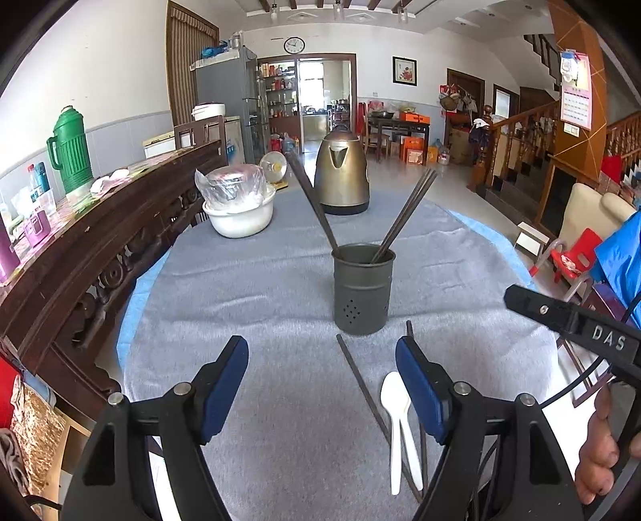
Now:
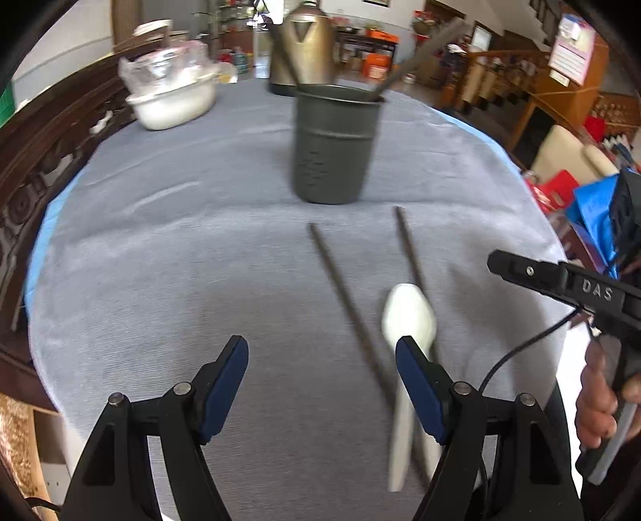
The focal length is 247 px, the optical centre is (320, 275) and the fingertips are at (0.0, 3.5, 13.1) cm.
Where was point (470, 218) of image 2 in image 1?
[458, 321]
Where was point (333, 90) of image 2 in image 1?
[359, 250]
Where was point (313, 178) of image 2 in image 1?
[351, 318]
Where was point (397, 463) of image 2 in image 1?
[394, 472]
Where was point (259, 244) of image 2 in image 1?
[308, 345]
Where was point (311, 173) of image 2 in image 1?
[349, 315]
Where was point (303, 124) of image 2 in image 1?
[339, 280]
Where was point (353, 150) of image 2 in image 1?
[375, 296]
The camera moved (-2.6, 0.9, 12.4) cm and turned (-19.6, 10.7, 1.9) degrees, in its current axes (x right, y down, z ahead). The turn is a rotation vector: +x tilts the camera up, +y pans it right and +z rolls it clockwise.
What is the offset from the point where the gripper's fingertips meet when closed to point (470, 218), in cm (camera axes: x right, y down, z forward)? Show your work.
Same point in image 1: (458, 321)
Lens distortion: noticeable, but triangulation still works here
With the camera's turn undone = (458, 321) rotated by (19.6, -10.7, -1.9) degrees = (402, 232)
Disparity in x = 402 - 470 = -68 px
Pixels from centre = 402 - 320 = 82 px
Depth = (focal length * move right - pixels from centre * move ahead) / disparity = (247 * (-2.6) - 82 * 12.4) / (-68) = (-642.2 - 1016.8) / (-68) = -1659 / (-68) = 24.4 cm
Right of the camera: about 17.5 cm
Down from the camera: about -6.6 cm
From the fingertips = (right, down, depth) - fingertips = (17.5, -6.6, 24.4) - (0.0, 3.5, 13.1) = (17.5, -10.1, 11.3) cm
Would closing now pinch that exact spot? no
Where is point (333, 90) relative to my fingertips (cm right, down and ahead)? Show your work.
Same point in image 1: (359, 250)
Lens distortion: too large to triangulate
Estimated depth: about 16.1 cm
Right of the camera: about 1.1 cm
Down from the camera: about -15.2 cm
From the fingertips = (right, down, depth) - fingertips = (1.1, -15.2, 16.1) - (0.0, 3.5, 13.1) = (1.1, -18.7, 3.0) cm
Would closing now pinch that exact spot? no
